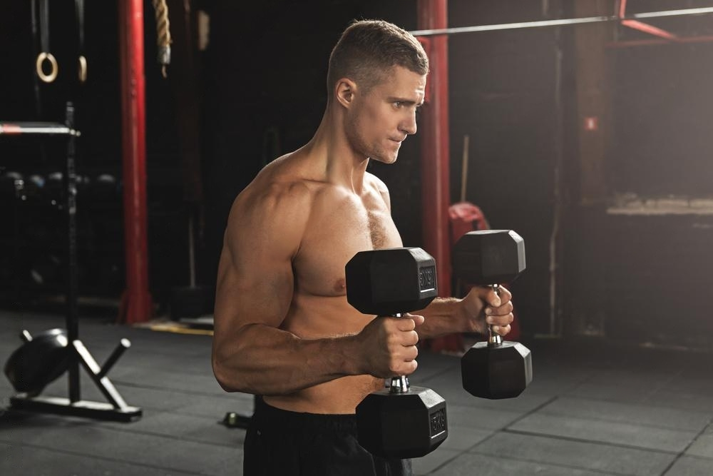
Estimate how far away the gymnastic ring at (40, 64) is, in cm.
446.1
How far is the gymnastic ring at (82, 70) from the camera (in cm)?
488.3
